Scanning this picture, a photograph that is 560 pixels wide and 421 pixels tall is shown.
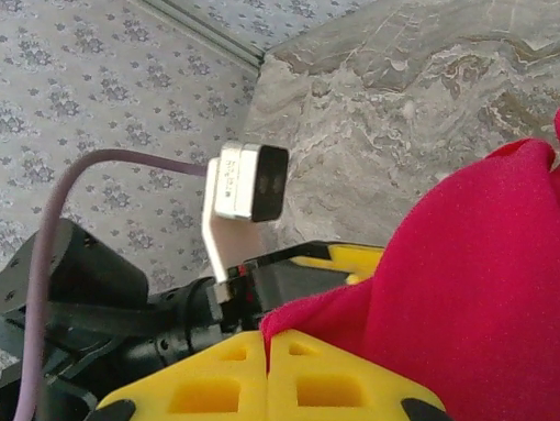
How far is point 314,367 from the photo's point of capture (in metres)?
0.07

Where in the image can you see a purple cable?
(48, 225)

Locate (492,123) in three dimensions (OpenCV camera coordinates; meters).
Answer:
(0.198, -0.081, 0.403)

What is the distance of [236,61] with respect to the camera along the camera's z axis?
0.85 m

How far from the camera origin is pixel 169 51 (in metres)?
0.77

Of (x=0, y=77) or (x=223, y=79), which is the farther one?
(x=223, y=79)

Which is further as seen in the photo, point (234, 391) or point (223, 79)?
point (223, 79)

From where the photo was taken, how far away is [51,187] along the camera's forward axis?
0.67 m

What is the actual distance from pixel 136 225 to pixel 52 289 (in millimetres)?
567

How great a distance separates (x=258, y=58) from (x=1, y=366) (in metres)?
0.70

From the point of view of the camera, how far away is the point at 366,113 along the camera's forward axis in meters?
0.54

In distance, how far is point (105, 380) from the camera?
0.25 m

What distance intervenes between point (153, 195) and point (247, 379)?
73.3cm

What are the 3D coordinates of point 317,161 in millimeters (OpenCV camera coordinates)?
(51, -68, 587)

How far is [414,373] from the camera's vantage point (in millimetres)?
111

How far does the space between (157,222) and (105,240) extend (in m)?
0.10

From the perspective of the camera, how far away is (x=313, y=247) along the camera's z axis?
0.847 ft

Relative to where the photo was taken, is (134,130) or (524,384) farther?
(134,130)
